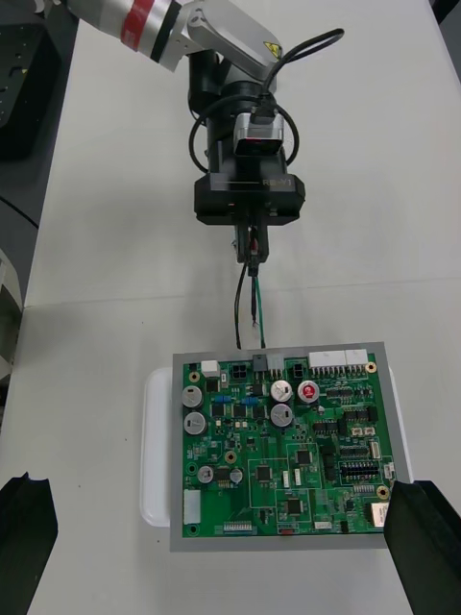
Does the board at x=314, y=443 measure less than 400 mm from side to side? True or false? true
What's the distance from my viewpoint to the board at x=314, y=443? Estimated at 31 cm.
